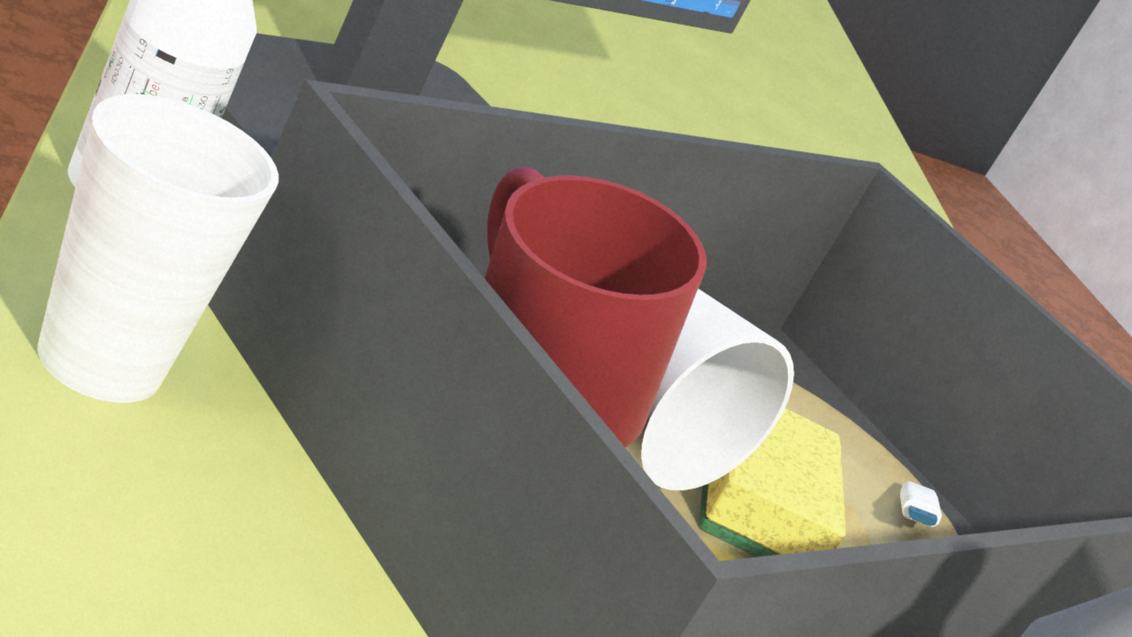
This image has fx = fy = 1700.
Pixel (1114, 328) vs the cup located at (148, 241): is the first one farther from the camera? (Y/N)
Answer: Y
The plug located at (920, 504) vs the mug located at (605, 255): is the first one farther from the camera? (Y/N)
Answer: Y
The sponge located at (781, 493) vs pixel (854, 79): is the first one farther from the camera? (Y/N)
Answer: N
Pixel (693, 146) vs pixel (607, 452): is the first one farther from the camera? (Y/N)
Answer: Y
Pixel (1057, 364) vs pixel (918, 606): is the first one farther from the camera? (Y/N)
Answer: Y
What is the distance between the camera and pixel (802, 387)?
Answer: 0.978 m
